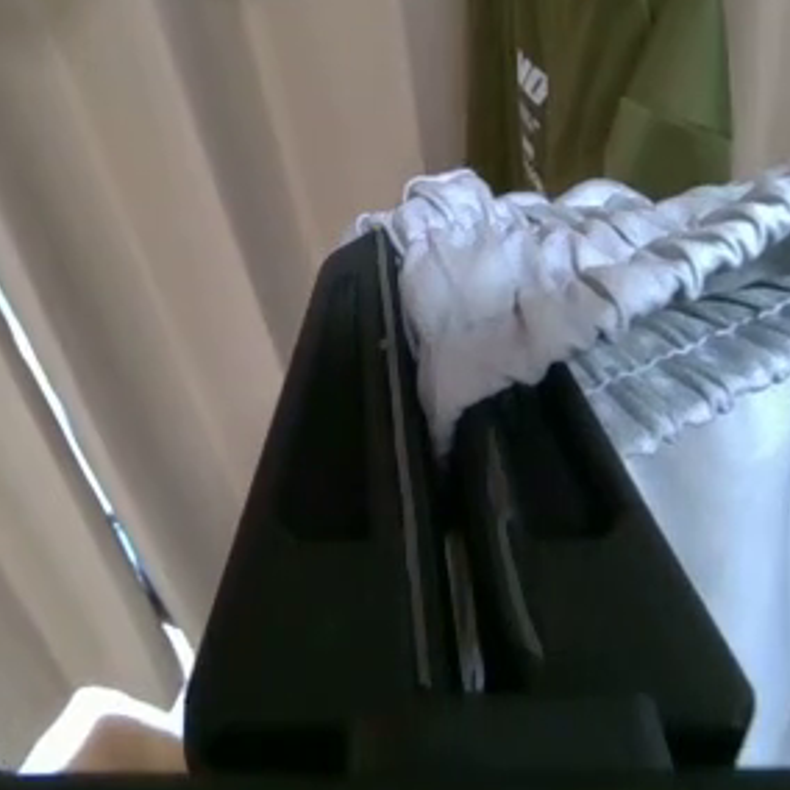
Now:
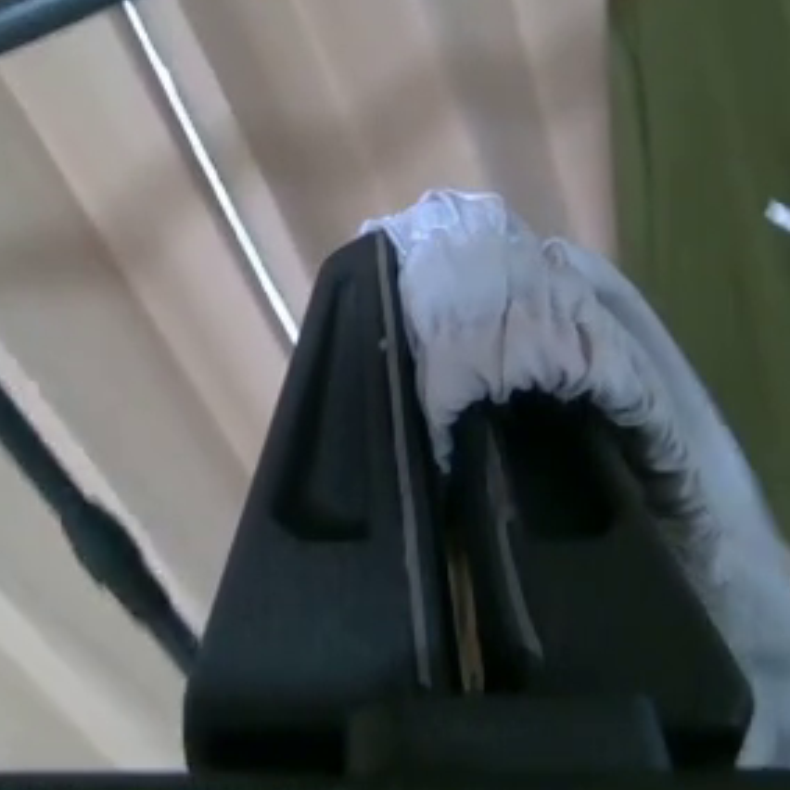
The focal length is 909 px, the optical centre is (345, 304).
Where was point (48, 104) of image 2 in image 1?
out of view
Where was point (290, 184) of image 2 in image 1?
out of view
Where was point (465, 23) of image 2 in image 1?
out of view
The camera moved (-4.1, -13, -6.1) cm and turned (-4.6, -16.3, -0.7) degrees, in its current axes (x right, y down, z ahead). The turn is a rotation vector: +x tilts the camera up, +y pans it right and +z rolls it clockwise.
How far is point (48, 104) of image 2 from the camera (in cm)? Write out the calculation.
In image 1: out of view, so can't triangulate
Estimated depth ≈ 53.6 cm
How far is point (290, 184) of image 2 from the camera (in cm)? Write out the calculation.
In image 1: out of view, so can't triangulate
Estimated depth ≈ 59.9 cm
